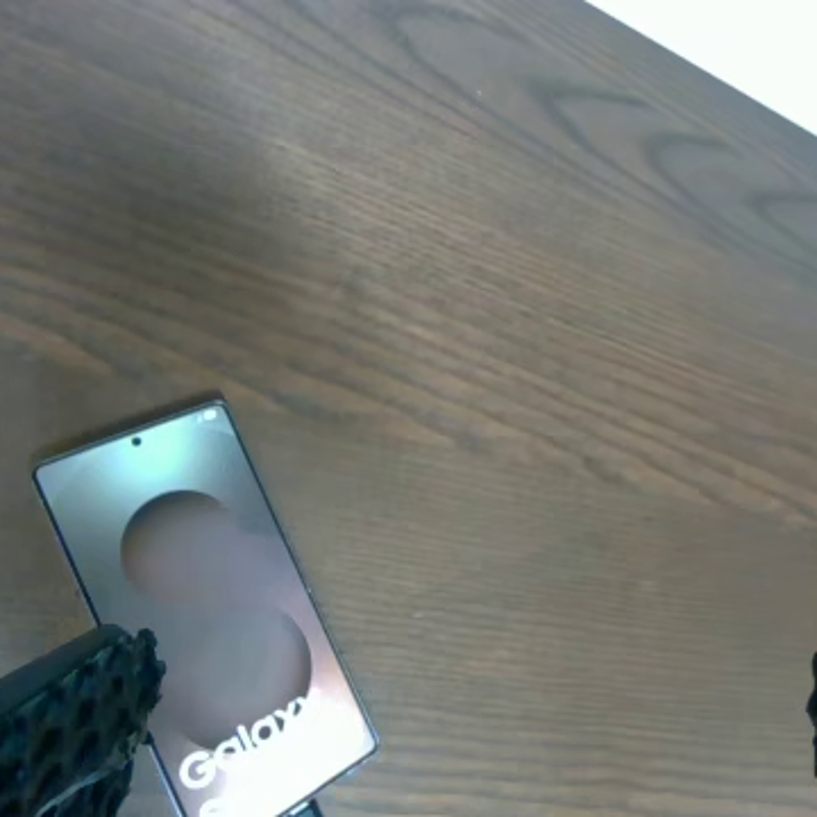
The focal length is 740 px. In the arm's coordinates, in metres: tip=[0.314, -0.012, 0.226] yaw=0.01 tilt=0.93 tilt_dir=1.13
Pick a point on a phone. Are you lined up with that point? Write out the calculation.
Phone: at (171, 536)
Spot straight below the gripper: (180, 669)
Offset right in the picture ≈ -0.012 m
Offset up in the picture ≈ 0.049 m
Picture right, in the arm's axes = (cos(yaw), sin(yaw)) = (cos(0.01), sin(0.01)) = (1.000, 0.010)
Picture up, in the arm's axes = (-sin(yaw), cos(yaw)) = (-0.010, 1.000)
Move = offset right × picture right + offset up × picture up = -0.012 × (1.000, 0.010) + 0.049 × (-0.010, 1.000) = (-0.012, 0.049) m
Target = tip + move = (0.314, -0.012) + (-0.012, 0.049) = (0.302, 0.037) m
Distance to move = √((-0.012)² + 0.049²) = 0.050 m
Lined up (within 0.02 m)? 0.050 ≥ 0.02, so no
